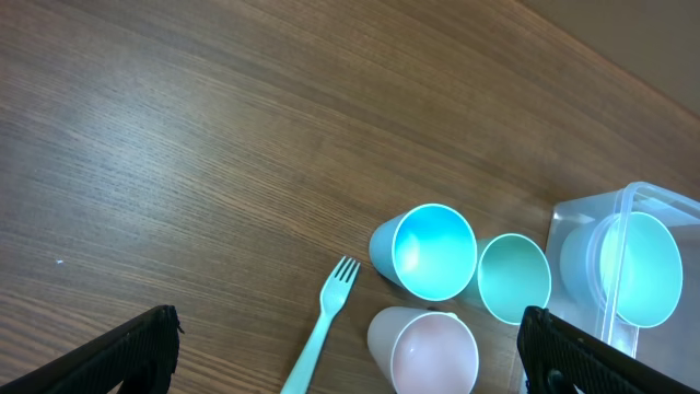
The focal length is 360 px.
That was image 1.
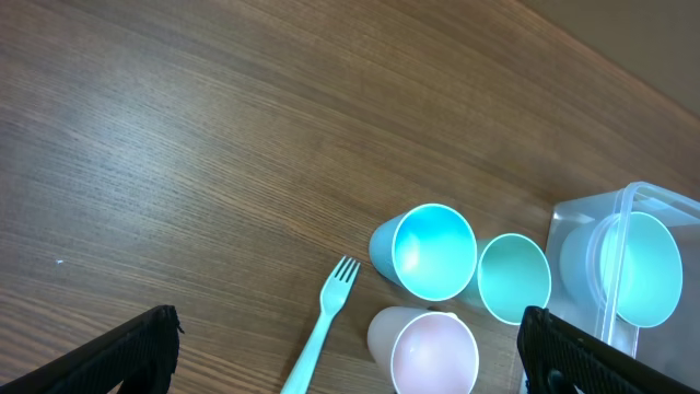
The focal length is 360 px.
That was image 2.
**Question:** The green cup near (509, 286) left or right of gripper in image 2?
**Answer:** Right.

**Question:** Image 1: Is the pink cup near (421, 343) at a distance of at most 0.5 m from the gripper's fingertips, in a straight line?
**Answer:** Yes.

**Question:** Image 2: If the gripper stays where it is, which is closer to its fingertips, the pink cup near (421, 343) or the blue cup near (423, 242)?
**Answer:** The pink cup.

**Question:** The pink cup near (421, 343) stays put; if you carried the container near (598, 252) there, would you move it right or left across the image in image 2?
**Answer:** Left.

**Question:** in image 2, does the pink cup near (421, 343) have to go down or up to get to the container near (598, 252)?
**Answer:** Up.

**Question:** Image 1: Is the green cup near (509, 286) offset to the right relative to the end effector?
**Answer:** Yes.

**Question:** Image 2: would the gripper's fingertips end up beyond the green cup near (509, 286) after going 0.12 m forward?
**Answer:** No.

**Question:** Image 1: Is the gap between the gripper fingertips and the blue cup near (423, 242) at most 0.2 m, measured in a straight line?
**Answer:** No.

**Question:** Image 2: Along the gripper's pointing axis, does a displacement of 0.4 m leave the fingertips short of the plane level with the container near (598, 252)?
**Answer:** No.

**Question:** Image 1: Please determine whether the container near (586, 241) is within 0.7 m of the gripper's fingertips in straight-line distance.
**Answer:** Yes.

